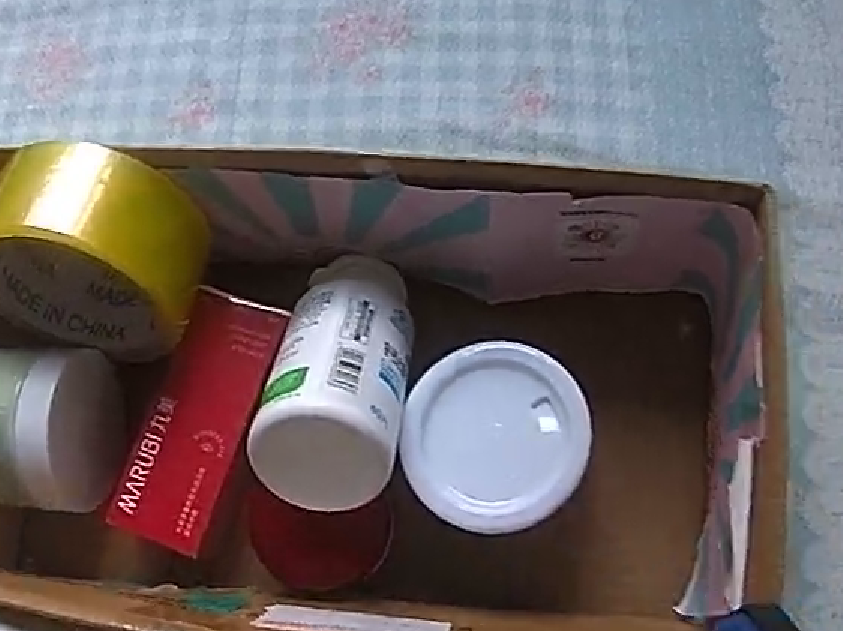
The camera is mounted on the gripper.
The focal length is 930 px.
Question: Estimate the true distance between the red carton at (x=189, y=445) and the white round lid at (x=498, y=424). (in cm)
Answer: ~12.1 centimeters

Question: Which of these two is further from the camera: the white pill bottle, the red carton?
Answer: the red carton

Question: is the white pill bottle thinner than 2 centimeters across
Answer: no

